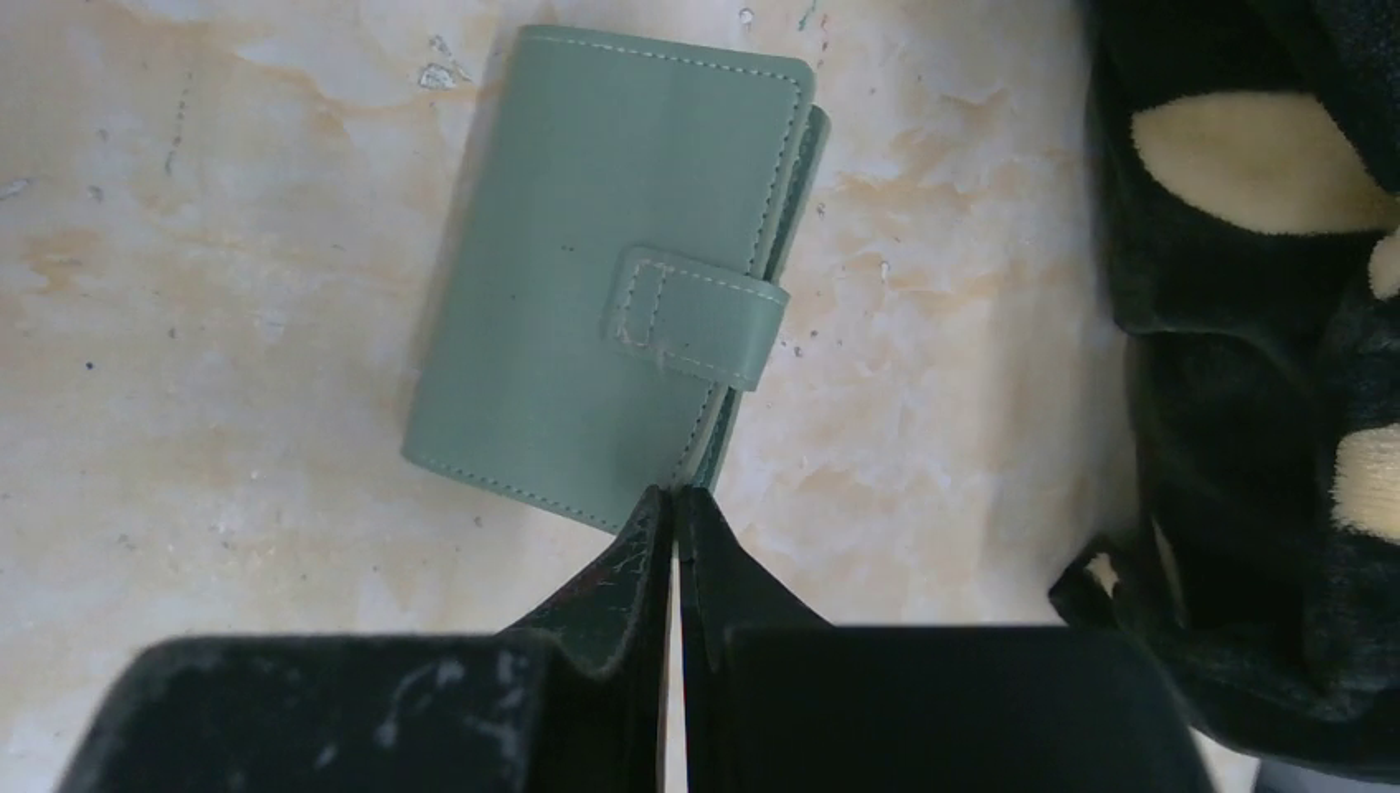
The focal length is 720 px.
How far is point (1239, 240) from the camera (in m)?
0.187
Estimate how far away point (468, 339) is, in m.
0.164
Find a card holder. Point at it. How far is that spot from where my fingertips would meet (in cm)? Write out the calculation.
Where the fingertips would meet: pixel (681, 500), depth ~ 14.9 cm
Card holder: pixel (614, 301), depth ~ 15.1 cm
Ahead = object depth - fingertip depth = 15.1 - 14.9 = 0.2 cm
Right of the fingertips ~ -1.4 cm
Down from the fingertips ~ -4.1 cm
Distance = sqrt(ahead**2 + right**2 + down**2) = sqrt(0.2**2 + (-1.4)**2 + (-4.1)**2) = 4.3 cm
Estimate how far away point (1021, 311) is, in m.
0.253
